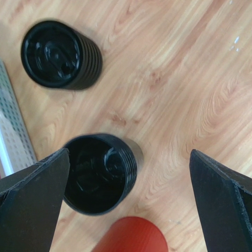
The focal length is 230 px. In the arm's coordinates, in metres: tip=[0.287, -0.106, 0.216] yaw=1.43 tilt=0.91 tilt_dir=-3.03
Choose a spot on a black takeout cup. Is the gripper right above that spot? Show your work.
Black takeout cup: at (100, 173)
Going straight down, the gripper lands at: (171, 140)
Offset right in the image ≈ -0.089 m
Offset up in the image ≈ -0.045 m
Image right, in the arm's axes = (cos(yaw), sin(yaw)) = (cos(1.43), sin(1.43)) = (0.140, 0.990)
Image up, in the arm's axes = (-sin(yaw), cos(yaw)) = (-0.990, 0.140)
Move = offset right × image right + offset up × image up = -0.089 × (0.140, 0.990) + (-0.045) × (-0.990, 0.140) = (0.032, -0.094) m
New position = tip + move = (0.287, -0.106) + (0.032, -0.094) = (0.319, -0.200) m
Length of the move = √(0.032² + (-0.094)²) = 0.099 m
Lined up (within 0.02 m)? 0.099 ≥ 0.02, so no
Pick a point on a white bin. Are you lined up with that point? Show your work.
White bin: at (3, 105)
Going straight down, the gripper lands at: (171, 140)
Offset right in the image ≈ -0.264 m
Offset up in the image ≈ 0.053 m
Image right, in the arm's axes = (cos(yaw), sin(yaw)) = (cos(1.43), sin(1.43)) = (0.140, 0.990)
Image up, in the arm's axes = (-sin(yaw), cos(yaw)) = (-0.990, 0.140)
Move = offset right × image right + offset up × image up = -0.264 × (0.140, 0.990) + 0.053 × (-0.990, 0.140) = (-0.089, -0.254) m
New position = tip + move = (0.287, -0.106) + (-0.089, -0.254) = (0.198, -0.360) m
Length of the move = √((-0.089)² + (-0.254)²) = 0.269 m
Lined up (within 0.02 m)? 0.269 ≥ 0.02, so no
